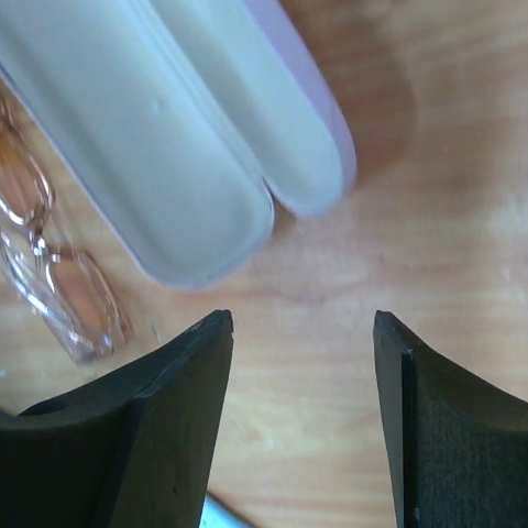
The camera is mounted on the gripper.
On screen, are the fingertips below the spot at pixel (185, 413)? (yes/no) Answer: No.
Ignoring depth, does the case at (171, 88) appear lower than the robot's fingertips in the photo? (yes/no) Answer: No.
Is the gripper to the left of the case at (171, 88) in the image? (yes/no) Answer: No.
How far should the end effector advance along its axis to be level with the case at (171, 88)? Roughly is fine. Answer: 10 cm.
